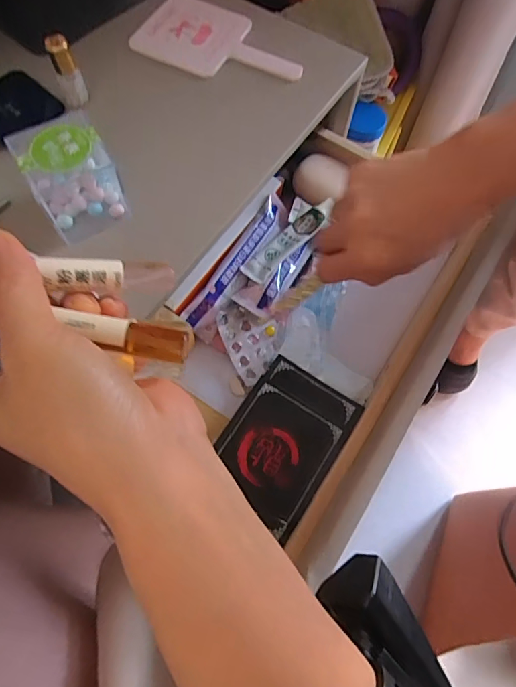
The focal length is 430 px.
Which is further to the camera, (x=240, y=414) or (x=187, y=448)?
(x=240, y=414)

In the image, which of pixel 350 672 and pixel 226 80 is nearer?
pixel 350 672

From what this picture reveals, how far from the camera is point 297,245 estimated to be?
0.419 meters

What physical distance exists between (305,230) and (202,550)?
1.125 ft

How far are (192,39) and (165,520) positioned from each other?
43.6 centimetres

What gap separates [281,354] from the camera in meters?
0.394

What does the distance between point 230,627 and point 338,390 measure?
26.7 cm

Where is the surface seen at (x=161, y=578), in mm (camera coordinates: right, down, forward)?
(-30, 73, 136)

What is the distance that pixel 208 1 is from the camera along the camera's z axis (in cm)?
41.8

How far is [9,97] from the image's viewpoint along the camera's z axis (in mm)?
372

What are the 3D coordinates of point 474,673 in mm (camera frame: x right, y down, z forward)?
(134, 204, 268)

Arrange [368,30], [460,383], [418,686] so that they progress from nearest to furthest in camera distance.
[418,686] → [368,30] → [460,383]

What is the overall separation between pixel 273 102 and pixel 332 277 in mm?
219

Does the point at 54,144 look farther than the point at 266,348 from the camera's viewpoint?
No

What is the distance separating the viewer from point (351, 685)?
14.6 cm

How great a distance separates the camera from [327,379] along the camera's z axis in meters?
0.389

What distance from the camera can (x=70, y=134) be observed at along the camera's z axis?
0.949 feet

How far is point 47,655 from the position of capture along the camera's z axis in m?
0.295

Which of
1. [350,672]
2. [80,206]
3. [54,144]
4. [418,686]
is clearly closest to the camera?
[350,672]

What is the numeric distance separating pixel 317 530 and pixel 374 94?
544mm

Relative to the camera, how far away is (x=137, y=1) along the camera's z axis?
1.428 ft

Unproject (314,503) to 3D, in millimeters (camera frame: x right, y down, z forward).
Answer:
(42, 120, 325)

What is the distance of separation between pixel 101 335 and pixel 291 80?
1.103ft
